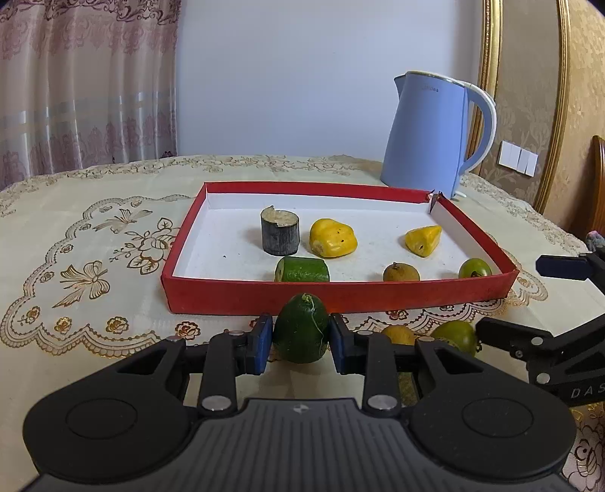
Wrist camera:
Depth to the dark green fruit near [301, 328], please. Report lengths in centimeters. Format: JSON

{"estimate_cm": 13.2}

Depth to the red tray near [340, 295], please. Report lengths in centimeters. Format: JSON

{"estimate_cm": 19.1}

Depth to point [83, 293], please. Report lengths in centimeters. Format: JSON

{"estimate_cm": 18.4}

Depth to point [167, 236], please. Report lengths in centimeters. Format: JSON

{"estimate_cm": 27.4}

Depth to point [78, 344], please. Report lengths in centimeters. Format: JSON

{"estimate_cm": 14.3}

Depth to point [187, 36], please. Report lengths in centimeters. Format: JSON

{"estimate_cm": 90.9}

